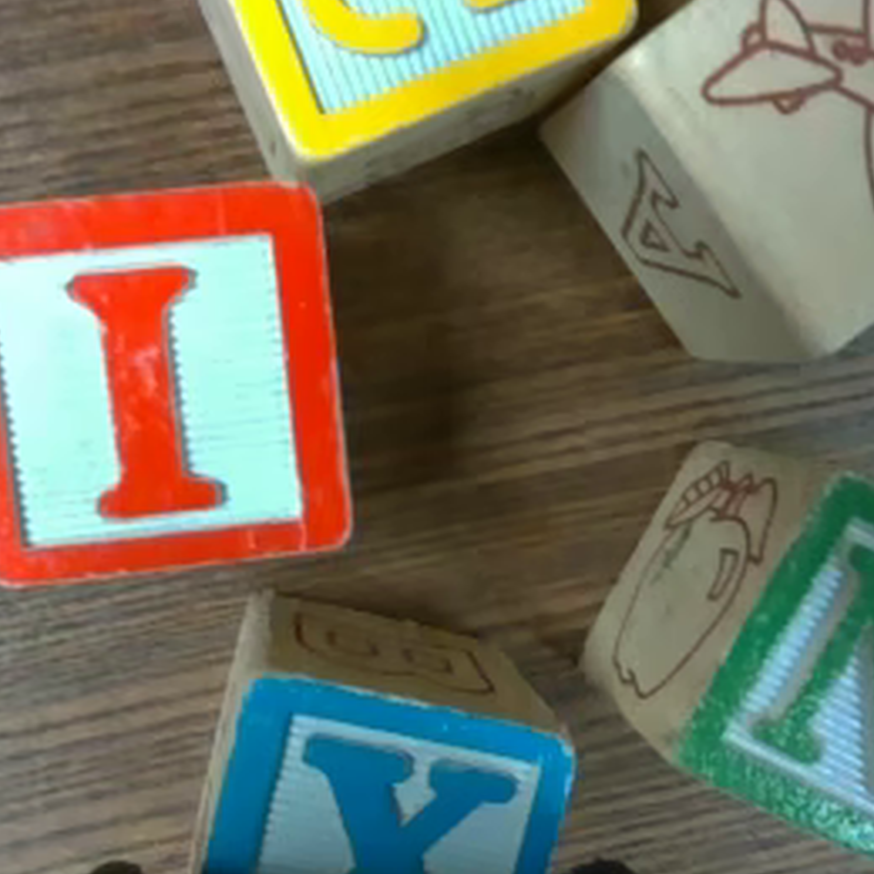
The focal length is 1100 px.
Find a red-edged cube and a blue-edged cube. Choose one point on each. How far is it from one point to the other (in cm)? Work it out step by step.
Red-edged cube: at (136, 300), depth: about 8.5 cm
Blue-edged cube: at (388, 784), depth: about 9.2 cm
Gap in the image plane: about 4.4 cm
Depth gap = 9.2 - 8.5 = 0.7 cm
Distance = sqrt(gap in the image plane^2 + depth gap^2) = sqrt(4.4^2 + 0.7^2) = 4.5 cm
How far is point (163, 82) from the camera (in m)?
0.111
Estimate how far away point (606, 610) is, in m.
0.123
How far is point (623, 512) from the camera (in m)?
0.123
